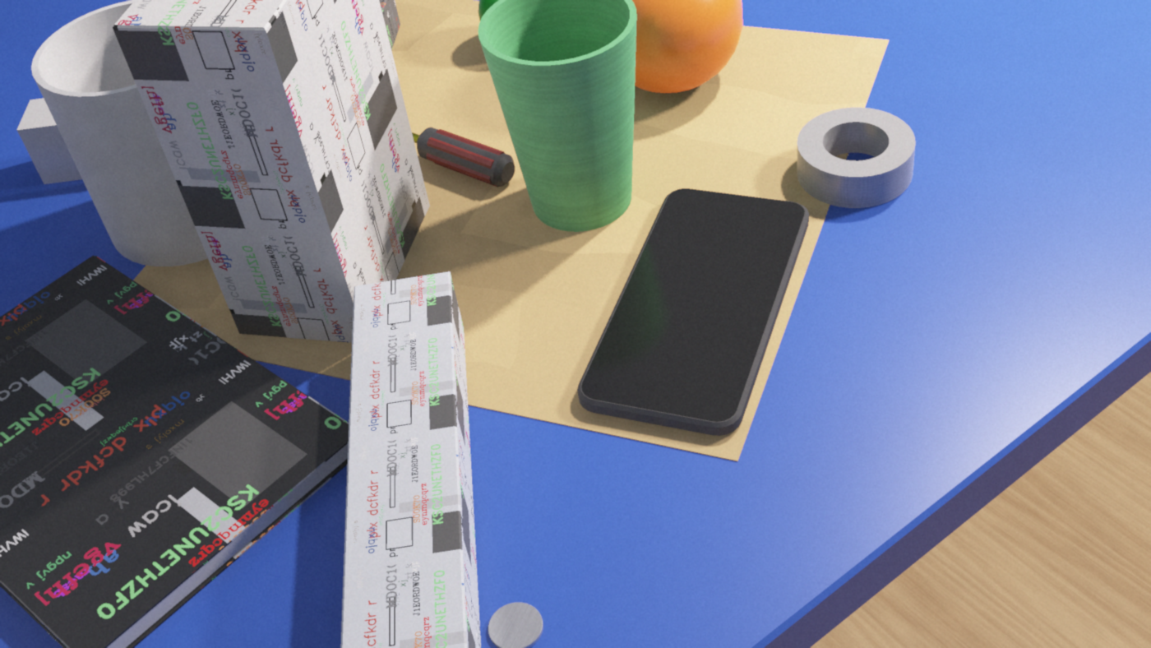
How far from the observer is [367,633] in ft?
1.440

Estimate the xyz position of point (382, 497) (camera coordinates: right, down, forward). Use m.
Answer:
(-0.072, 0.065, 0.481)

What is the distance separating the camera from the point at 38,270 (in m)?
0.664

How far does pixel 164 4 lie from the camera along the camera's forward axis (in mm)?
501

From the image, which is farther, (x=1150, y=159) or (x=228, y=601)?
(x=1150, y=159)

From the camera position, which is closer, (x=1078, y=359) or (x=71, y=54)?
(x=1078, y=359)

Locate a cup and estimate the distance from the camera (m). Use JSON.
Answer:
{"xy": [567, 103], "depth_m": 0.572}

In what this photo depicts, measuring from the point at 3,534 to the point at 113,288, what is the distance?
0.483 ft

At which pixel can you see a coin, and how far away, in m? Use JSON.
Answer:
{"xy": [515, 626], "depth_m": 0.475}

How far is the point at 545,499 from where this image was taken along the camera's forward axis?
1.700ft

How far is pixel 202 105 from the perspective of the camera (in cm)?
51.2

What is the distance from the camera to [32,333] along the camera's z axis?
2.002ft

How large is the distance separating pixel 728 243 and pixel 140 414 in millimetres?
276

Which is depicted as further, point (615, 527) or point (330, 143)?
point (330, 143)

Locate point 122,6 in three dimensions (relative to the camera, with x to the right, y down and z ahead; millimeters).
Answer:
(-225, -157, 640)

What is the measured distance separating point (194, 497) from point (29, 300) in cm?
17.3

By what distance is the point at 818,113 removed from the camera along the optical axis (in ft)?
2.239

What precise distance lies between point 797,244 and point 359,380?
8.40 inches

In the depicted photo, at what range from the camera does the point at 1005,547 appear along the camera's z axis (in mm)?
1489
